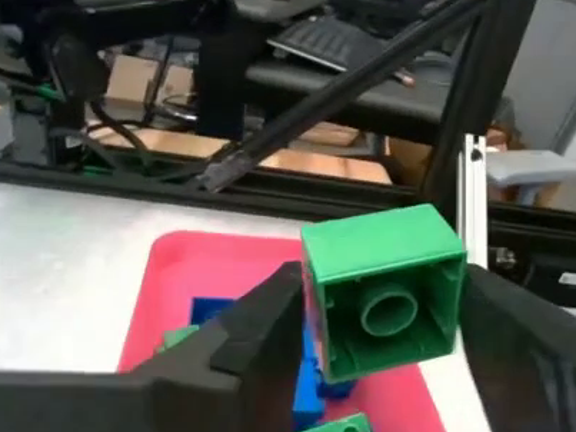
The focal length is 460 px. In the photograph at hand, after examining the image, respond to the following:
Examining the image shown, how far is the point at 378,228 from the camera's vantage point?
101mm

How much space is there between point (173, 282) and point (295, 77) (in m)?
0.473

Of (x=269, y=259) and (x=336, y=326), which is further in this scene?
(x=269, y=259)

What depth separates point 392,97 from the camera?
2.166ft

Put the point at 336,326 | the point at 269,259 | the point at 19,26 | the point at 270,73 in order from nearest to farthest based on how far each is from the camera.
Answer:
1. the point at 336,326
2. the point at 269,259
3. the point at 19,26
4. the point at 270,73

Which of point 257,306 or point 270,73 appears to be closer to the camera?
point 257,306

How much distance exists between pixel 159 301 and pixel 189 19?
34.2cm

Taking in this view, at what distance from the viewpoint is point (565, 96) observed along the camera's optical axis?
1.049 m

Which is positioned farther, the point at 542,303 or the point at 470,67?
the point at 470,67

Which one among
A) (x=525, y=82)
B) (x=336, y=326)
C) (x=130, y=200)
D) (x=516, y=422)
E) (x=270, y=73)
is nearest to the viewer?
(x=516, y=422)

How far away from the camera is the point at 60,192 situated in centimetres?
41.1

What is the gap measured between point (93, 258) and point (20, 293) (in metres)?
0.053

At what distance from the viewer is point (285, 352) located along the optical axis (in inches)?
3.03

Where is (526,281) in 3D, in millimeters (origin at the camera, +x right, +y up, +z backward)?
(247, -67, -459)

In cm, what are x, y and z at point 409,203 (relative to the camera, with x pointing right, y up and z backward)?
(12.6, 1.3, -47.0)

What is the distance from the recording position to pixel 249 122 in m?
0.716

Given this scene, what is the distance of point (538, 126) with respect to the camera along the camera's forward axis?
1101 mm

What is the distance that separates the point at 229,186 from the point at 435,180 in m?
0.191

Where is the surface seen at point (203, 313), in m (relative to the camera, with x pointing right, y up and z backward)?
(-0.048, -0.056, -0.273)

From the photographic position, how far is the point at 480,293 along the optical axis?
0.083 metres

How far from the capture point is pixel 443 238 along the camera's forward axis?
9.5 centimetres

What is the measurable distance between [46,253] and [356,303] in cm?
30.3

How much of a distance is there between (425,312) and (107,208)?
0.347m
